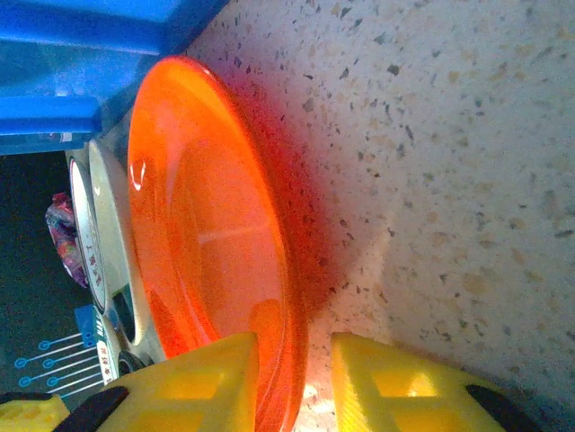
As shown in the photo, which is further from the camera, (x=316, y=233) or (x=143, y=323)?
(x=143, y=323)

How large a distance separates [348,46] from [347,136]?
20 mm

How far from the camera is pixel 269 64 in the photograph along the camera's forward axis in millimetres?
105

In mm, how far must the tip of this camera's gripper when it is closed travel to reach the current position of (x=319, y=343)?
17

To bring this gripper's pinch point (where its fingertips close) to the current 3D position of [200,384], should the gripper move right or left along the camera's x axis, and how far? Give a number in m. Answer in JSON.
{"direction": "left", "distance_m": 0.019}

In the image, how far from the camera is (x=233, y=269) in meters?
0.141

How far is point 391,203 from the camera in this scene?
0.255ft

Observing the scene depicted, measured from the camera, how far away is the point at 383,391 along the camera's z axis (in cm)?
7.1

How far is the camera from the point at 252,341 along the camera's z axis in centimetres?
8.3

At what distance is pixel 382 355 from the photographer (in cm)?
7.4

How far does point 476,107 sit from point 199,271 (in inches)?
5.52

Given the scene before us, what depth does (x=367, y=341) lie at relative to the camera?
0.082m

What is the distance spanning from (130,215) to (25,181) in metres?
0.580

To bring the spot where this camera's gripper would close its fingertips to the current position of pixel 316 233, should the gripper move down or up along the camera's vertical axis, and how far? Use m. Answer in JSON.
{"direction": "up", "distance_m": 0.031}

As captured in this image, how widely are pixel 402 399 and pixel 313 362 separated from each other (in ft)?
0.184

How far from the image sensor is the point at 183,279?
0.185 meters

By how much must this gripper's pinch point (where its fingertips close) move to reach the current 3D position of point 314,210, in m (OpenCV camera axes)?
(0.006, -0.037, 0.006)

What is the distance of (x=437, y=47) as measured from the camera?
6.4 cm

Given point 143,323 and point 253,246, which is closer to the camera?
point 253,246

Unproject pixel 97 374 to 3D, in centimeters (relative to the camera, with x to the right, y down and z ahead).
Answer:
(-38.7, 31.4, 70.4)

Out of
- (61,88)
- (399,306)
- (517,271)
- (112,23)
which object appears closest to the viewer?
(517,271)

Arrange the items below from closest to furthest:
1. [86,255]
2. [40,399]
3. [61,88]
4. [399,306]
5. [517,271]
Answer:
[517,271]
[399,306]
[61,88]
[40,399]
[86,255]

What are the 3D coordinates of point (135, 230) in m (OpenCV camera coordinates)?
(-0.085, 0.006, 0.194)

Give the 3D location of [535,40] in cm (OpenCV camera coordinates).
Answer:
(3.7, -2.7, 5.2)

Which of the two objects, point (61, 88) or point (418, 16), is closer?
point (418, 16)

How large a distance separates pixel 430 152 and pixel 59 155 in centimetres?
75.7

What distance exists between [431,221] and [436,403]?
3.3 cm
